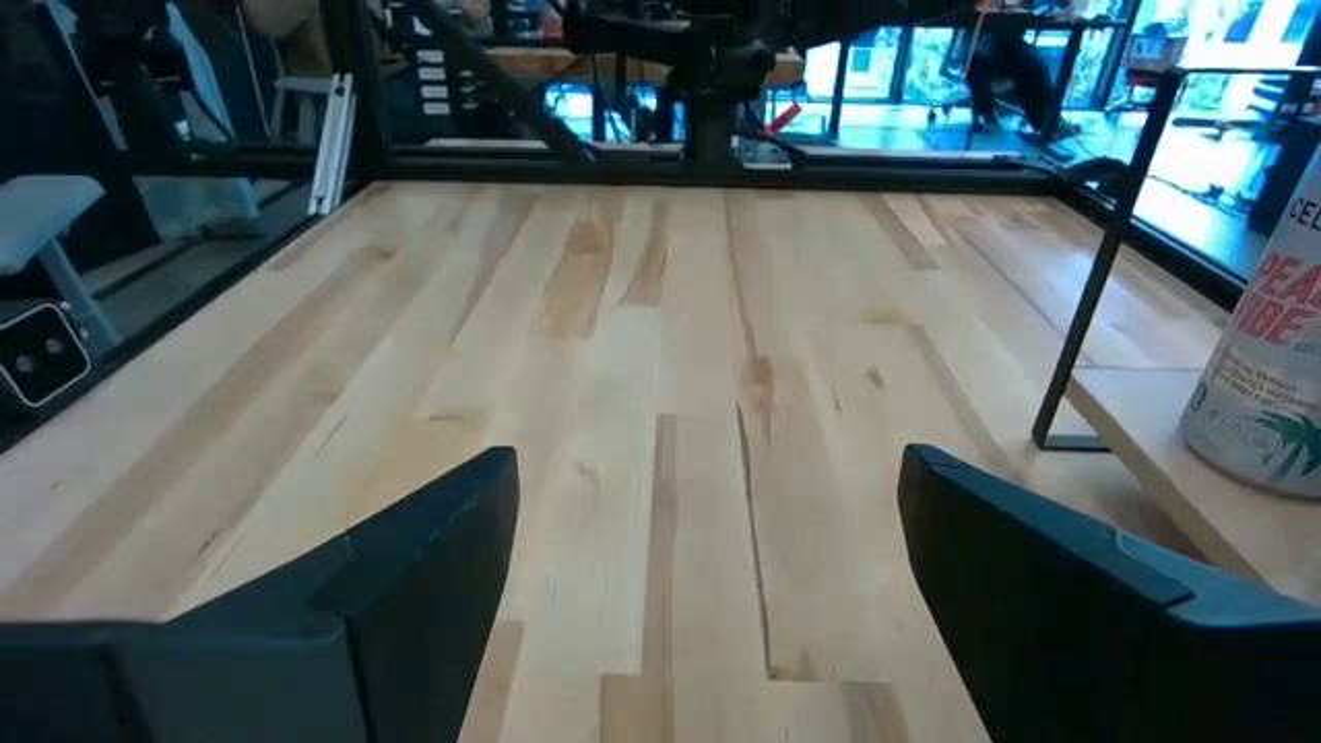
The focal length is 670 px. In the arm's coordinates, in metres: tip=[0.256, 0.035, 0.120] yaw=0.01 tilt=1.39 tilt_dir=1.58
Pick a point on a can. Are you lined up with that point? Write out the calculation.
Can: at (1249, 424)
Going straight down, the gripper lands: below the image
Offset right in the image ≈ 0.210 m
Offset up in the image ≈ 0.116 m
Image right, in the arm's axes = (cos(yaw), sin(yaw)) = (cos(0.01), sin(0.01)) = (1.000, 0.010)
Image up, in the arm's axes = (-sin(yaw), cos(yaw)) = (-0.010, 1.000)
Move = offset right × image right + offset up × image up = 0.210 × (1.000, 0.010) + 0.116 × (-0.010, 1.000) = (0.209, 0.118) m
Goal = tip + move = (0.256, 0.035) + (0.209, 0.118) = (0.465, 0.153) m
Distance to move = √(0.209² + 0.118²) = 0.240 m
Lined up (within 0.02 m)? 0.240 ≥ 0.02, so no
